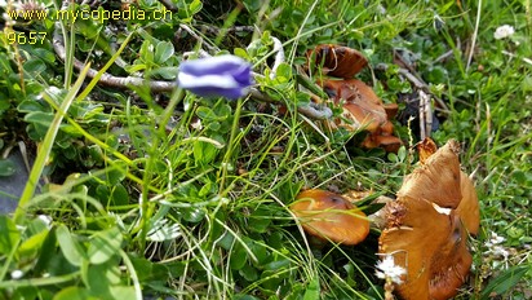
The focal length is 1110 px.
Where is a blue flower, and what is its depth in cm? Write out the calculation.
Position in the image: (216, 76)
Opposite edges: (177, 75), (252, 76)
Apparent size = √((252 − 177)² + (76 − 75)²) = 75 px
Real size ≈ 2.7 cm
Depth = focal length × real size / apparent size = 1110 × 2.7 / 75 = 40.0 cm
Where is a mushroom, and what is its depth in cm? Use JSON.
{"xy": [430, 229], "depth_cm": 50.8}
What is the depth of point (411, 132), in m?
0.635
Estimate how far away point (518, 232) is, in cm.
59.3
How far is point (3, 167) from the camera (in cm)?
46.6
